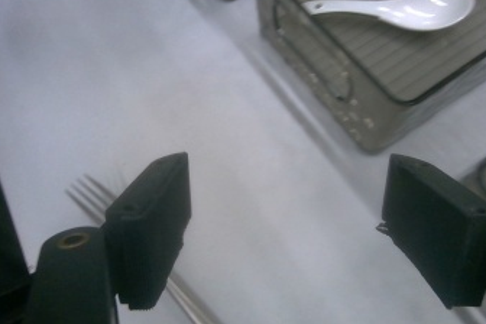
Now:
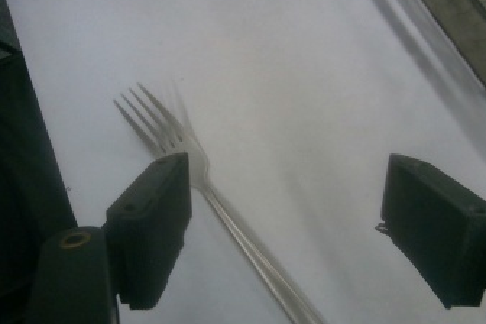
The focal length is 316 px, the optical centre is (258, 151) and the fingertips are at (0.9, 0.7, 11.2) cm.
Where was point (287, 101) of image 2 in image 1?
[208, 172]
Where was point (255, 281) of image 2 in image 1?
out of view
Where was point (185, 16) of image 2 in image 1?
[125, 113]
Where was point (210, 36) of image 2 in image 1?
[145, 127]
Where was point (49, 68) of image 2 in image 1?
[14, 167]
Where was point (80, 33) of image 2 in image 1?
[39, 136]
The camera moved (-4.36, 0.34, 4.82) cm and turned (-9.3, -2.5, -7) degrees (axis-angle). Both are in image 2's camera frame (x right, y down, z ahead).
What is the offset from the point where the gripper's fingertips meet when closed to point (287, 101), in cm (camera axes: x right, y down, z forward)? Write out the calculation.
Same point in image 1: (208, 172)
Lens distortion: small
Without the rotation = (208, 172) rotated by (9.3, 2.5, 7) degrees = (223, 115)
Shift in x = 223 - 287 = -64 px
Pixels from centre = 223 - 258 = -35 px
Depth = (focal length · move right - pixels from centre · move ahead) / shift = (316 · (-4.36) - (-35) · 4.82) / (-64) = (-1377.76 - (-168.7)) / (-64) = -1209.06 / (-64) = 18.9 cm
Right of the camera = (x - centre x) · depth / focal length = (287 - 258) · 18.9 / 316 = 1.7 cm
Down from the camera = (y - centre y) · depth / focal length = (101 - 151) · 18.9 / 316 = -3.0 cm
From the fingertips = (right, down, depth) - fingertips = (1.7, -3.0, 18.9) - (0.9, 0.7, 11.2) = (0.8, -3.7, 7.7) cm
Between the fingers? no
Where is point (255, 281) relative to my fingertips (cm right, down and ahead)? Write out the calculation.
Same point in image 1: out of view, so can't triangulate
Estimated depth ≈ 16.6 cm
Right of the camera = (x - centre x) · depth / focal length = (255 - 258) · 16.6 / 316 = -0.2 cm
Down from the camera = (y - centre y) · depth / focal length = (281 - 151) · 16.6 / 316 = 6.8 cm
From the fingertips = (right, down, depth) - fingertips = (-0.2, 6.8, 16.6) - (0.9, 0.7, 11.2) = (-1.1, 6.1, 5.4) cm
Between the fingers? no
